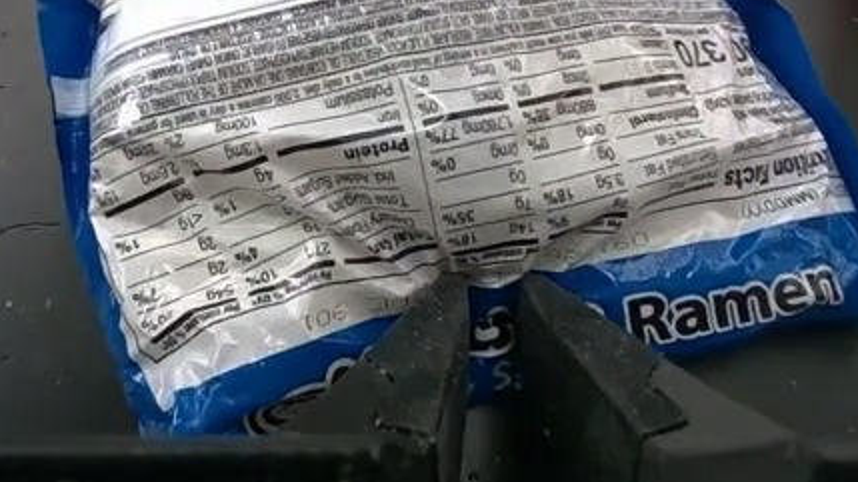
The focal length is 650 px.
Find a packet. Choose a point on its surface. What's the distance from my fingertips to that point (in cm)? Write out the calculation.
Where the fingertips would meet: pixel (493, 303), depth ≈ 11.0 cm
Packet: pixel (399, 85), depth ≈ 9.8 cm
Ahead = object depth − fingertip depth = 9.8 − 11.0 = -1.2 cm
Right of the fingertips ≈ -1.5 cm
Down from the fingertips ≈ -3.5 cm
Straight-line distance = √(ahead² + right² + down²) = √((-1.2)² + (-1.5)² + (-3.5)²) = 4.0 cm
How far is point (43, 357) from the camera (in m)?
0.10
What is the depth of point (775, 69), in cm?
12.3
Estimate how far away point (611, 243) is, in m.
0.10
